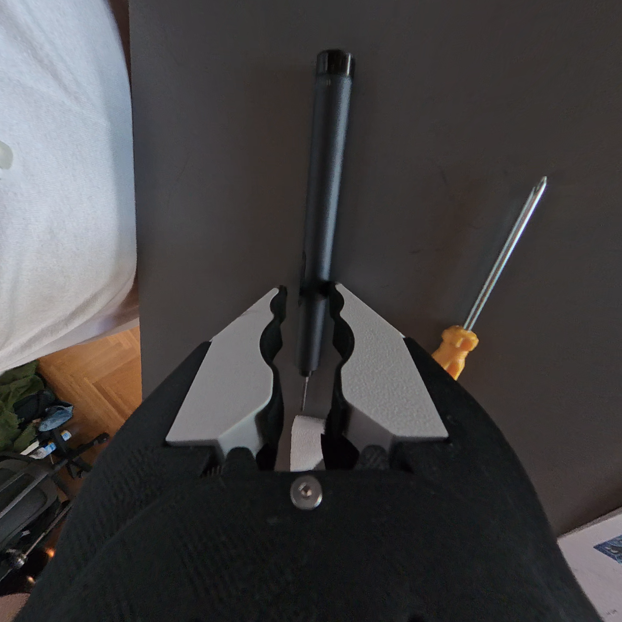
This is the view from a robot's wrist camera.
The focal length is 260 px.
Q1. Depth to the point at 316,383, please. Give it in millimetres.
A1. 181

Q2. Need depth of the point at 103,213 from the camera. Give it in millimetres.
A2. 145

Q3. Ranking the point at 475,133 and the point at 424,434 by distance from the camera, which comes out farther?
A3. point at 475,133

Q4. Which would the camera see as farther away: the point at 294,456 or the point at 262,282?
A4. point at 294,456

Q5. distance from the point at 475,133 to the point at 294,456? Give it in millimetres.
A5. 224

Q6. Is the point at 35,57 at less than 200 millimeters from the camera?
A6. Yes.

